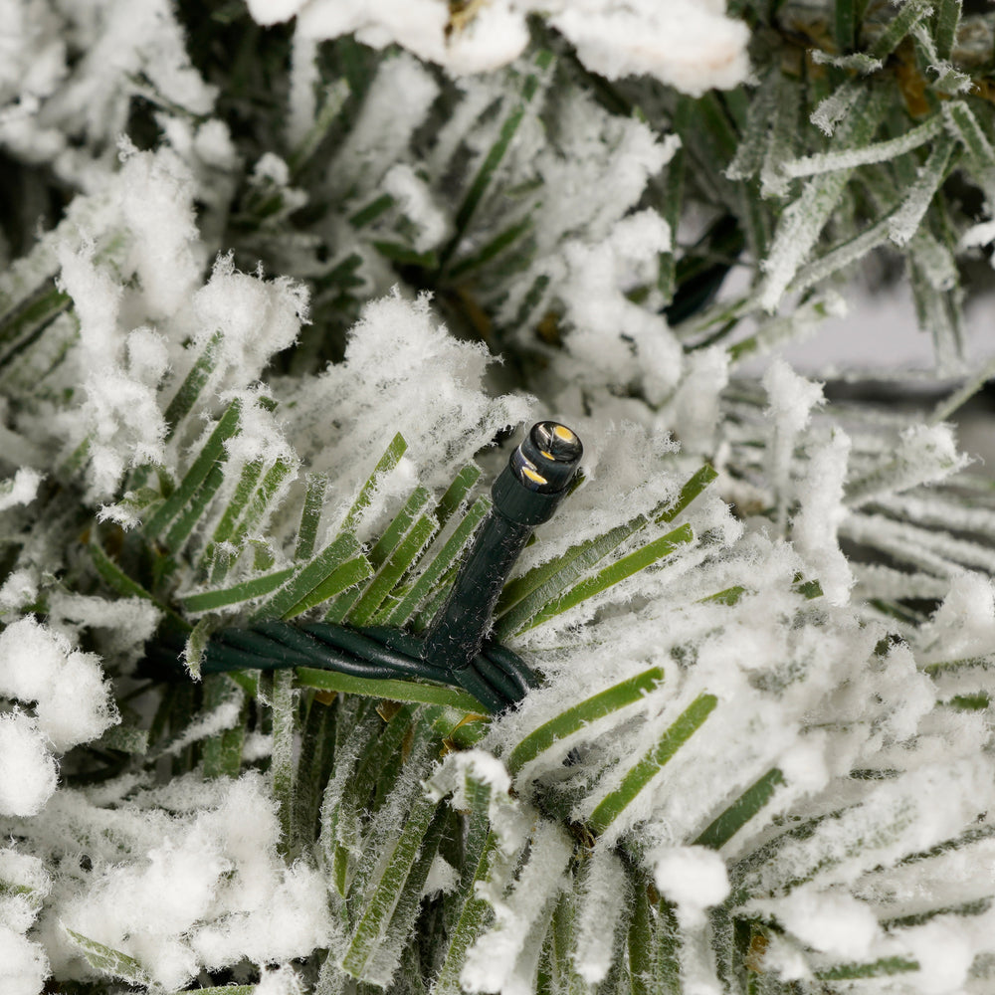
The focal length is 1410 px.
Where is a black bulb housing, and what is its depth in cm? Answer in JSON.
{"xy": [503, 540], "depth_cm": 12.1}
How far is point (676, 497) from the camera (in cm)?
12.9
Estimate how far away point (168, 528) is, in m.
0.14
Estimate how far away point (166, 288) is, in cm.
14.3
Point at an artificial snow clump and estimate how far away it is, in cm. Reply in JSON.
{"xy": [691, 878], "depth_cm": 11.6}
